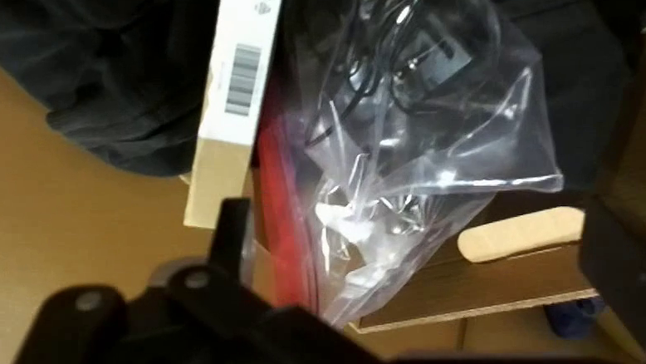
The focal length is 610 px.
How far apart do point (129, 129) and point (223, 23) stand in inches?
5.25

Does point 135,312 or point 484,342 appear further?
point 484,342

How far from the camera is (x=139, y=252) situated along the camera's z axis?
0.443 meters

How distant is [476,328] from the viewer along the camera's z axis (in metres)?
0.725

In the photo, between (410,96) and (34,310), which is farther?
(34,310)

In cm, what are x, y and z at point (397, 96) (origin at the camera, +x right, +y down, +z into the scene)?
(4.0, -4.7, 33.1)

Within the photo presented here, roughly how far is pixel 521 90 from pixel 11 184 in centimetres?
32.1

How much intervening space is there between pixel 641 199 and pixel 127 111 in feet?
1.123

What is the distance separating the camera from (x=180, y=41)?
1.277 ft

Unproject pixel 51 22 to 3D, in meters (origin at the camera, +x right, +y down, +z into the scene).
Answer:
(-0.159, -0.093, 0.349)

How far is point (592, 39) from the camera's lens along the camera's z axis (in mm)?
326

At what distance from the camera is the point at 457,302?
0.468 m

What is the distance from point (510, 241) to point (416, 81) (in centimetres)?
18.7

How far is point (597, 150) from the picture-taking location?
0.339 meters

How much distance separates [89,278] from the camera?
1.373 feet

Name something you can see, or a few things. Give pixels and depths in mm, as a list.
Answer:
- red zip strip [286,213]: 435 mm
- rumpled black cloth [97,27]: 360 mm

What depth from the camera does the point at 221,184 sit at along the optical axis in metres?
0.298

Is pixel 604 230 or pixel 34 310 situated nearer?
pixel 604 230
